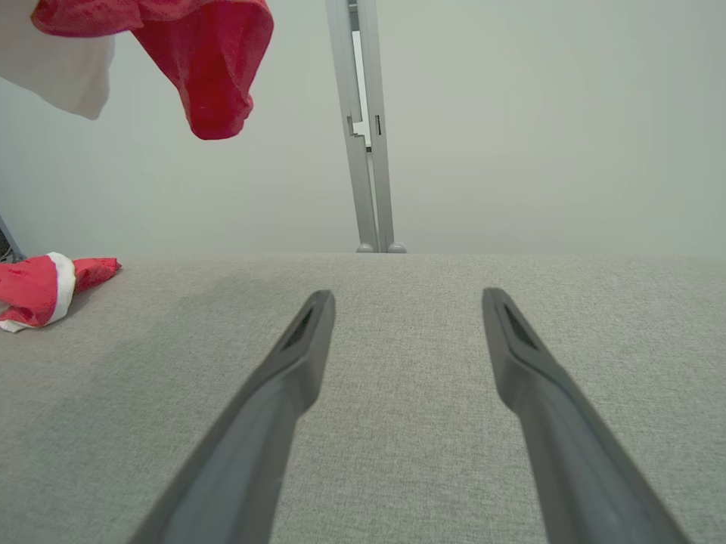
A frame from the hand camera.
Query: Depth of the grey cushion @ (666, 363) from the viewer in cm? Digits only.
Result: 25.5
Query: From where the camera is, is the spot at pixel (298, 257) the more distant one compared to the spot at pixel (564, 180)?
Result: nope
Query: What depth does the camera see the spot at pixel (274, 201) at in cm? Digits only.
Result: 82.2
Query: What depth would a depth sensor at the camera report for the spot at pixel (113, 380) in cm? Digits only.
Result: 31.4
